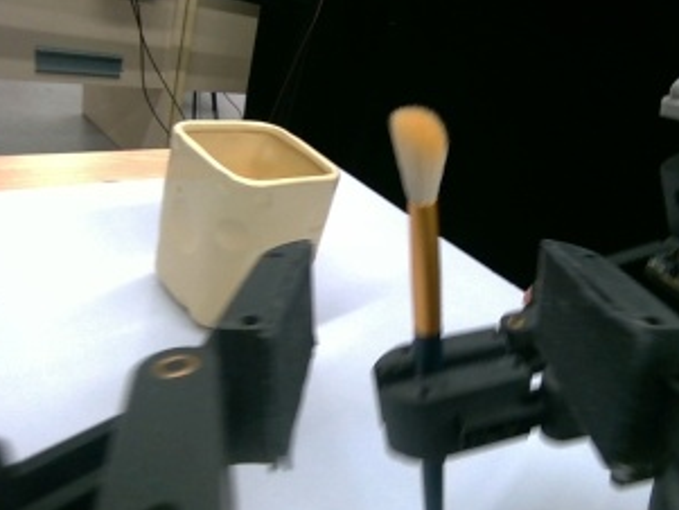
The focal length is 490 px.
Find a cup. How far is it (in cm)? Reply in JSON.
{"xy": [235, 177], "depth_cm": 24.9}
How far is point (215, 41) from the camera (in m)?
1.508
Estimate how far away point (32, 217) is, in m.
0.340
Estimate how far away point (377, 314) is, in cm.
37.2
